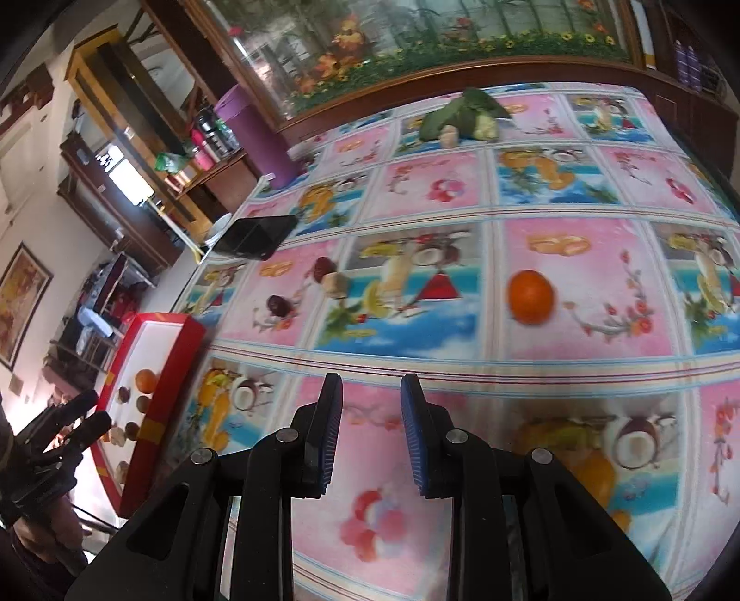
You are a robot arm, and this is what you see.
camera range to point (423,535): 11.4 centimeters
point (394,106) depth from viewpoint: 98.9 centimeters
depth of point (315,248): 30.4 centimeters
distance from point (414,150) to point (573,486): 41.2 centimeters
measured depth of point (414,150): 35.8 centimeters
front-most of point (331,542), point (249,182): Point (331,542)
